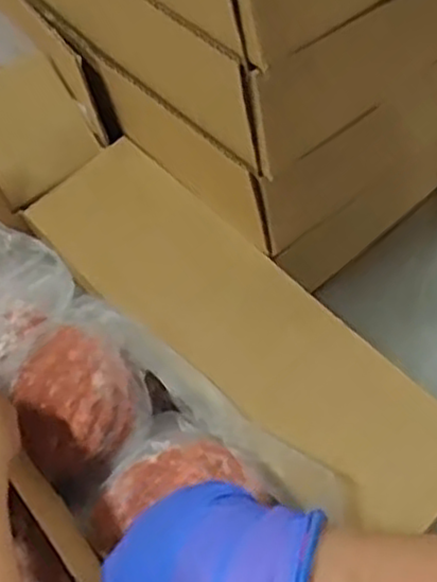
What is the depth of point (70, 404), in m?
0.486
